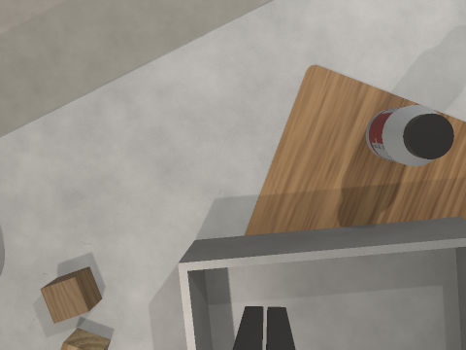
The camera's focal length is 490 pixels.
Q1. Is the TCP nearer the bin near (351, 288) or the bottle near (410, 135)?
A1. the bottle

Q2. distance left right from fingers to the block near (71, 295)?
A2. 16.8 centimetres to the left

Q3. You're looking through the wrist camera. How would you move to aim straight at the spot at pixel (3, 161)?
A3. 23.8 centimetres to the left, 3.2 centimetres up

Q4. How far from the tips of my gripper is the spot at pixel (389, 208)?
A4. approx. 31.8 centimetres

